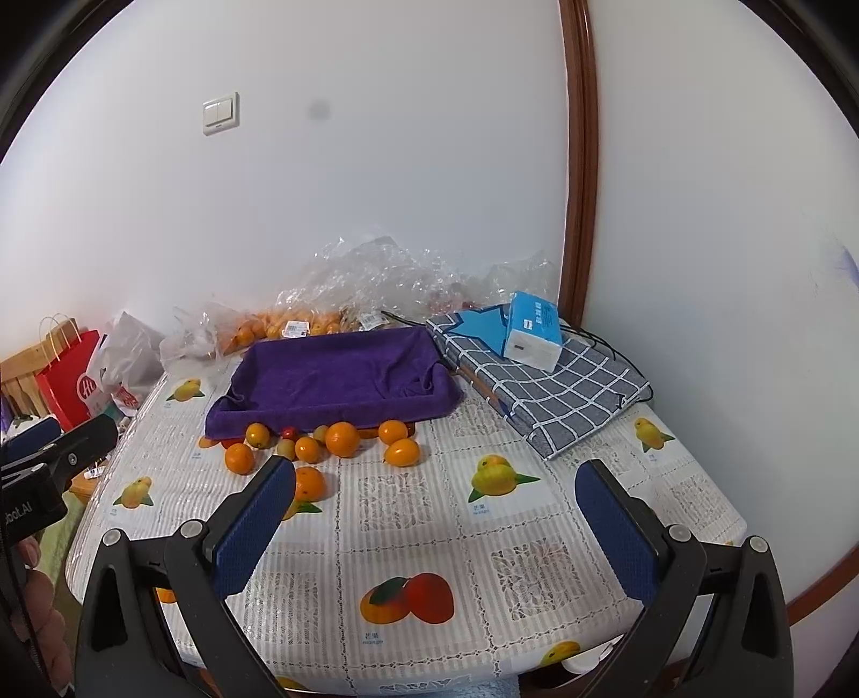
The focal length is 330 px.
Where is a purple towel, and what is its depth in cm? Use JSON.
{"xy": [365, 379], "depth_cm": 51.6}
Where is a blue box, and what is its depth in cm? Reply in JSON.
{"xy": [532, 342], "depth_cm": 49.5}
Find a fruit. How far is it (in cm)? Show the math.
Position in the image: (341, 437)
Edge pixels: (326, 432), (358, 446)
Apparent size = √((358 − 326)² + (446 − 432)²) = 35 px
Physical size ≈ 4.1 cm
Depth = focal length × physical size / apparent size = 330 × 4.1 / 35 = 38.7 cm
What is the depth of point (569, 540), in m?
0.280
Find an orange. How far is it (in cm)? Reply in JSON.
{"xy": [308, 478], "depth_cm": 32.3}
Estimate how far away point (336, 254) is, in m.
0.659
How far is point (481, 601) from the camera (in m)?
0.237
